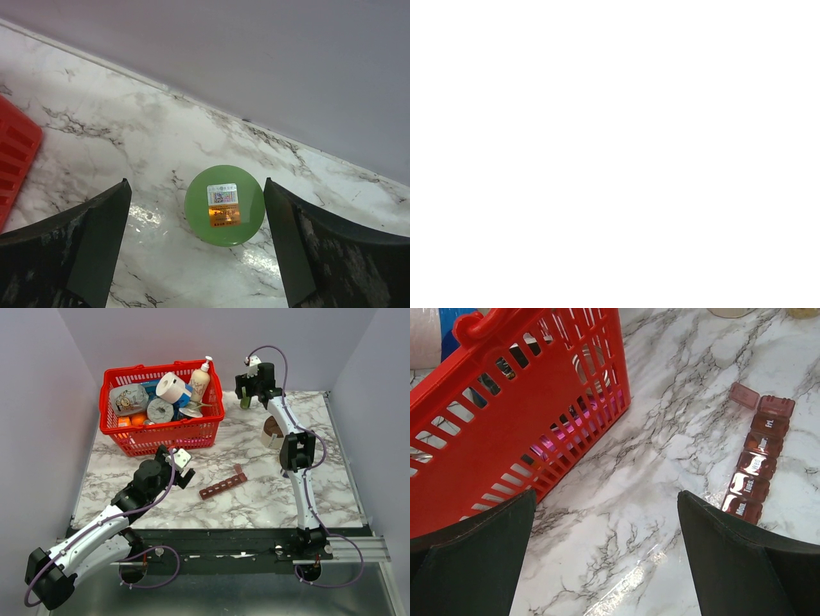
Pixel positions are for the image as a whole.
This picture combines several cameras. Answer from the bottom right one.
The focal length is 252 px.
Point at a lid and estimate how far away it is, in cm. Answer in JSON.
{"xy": [743, 394], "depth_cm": 32.2}
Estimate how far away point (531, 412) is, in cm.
25.2
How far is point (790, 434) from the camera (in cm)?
31.7
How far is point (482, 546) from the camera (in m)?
0.092
